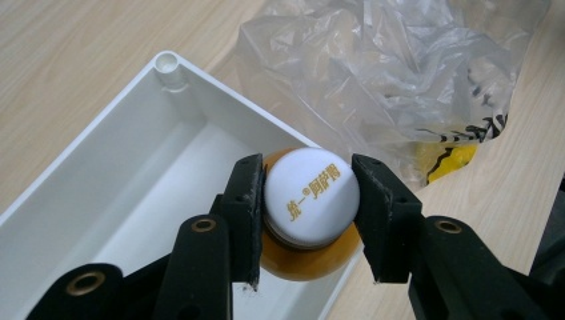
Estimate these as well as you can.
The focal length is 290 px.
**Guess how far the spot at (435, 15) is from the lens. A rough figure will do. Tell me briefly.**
The spot at (435, 15) sits about 30 cm away.

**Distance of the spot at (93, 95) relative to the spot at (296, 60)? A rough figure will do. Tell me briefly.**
Approximately 22 cm.

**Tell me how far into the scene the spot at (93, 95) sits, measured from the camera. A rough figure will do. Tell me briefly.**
About 29 cm from the camera.

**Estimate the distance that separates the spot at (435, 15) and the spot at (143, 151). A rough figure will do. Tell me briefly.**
~32 cm

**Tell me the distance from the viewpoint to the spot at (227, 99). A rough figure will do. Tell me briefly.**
Roughly 21 cm.

